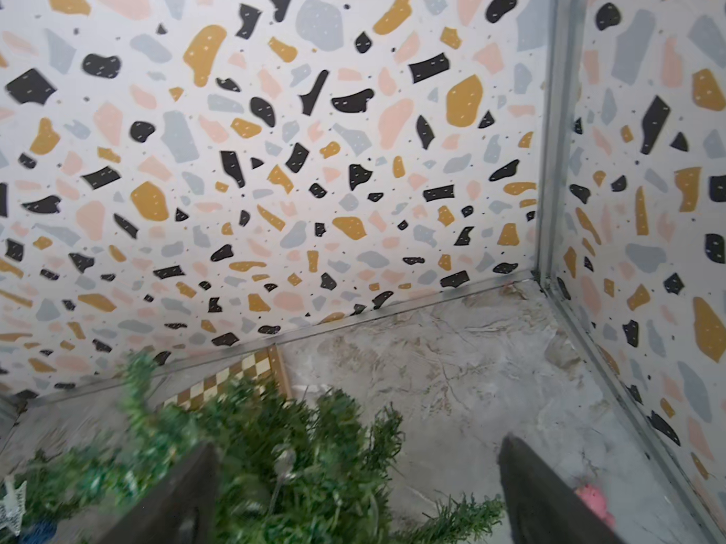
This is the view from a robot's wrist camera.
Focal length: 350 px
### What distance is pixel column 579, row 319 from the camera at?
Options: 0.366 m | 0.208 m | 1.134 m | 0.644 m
0.644 m

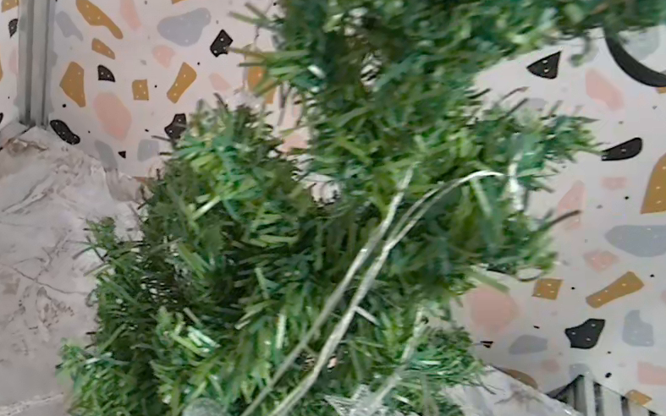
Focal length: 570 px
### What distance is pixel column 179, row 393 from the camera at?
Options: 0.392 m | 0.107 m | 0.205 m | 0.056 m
0.205 m

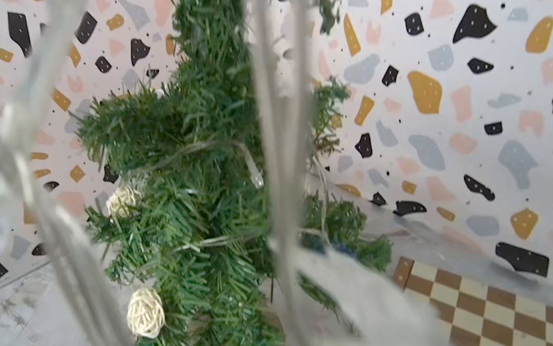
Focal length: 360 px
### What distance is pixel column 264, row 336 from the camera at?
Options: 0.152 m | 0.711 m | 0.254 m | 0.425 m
0.254 m

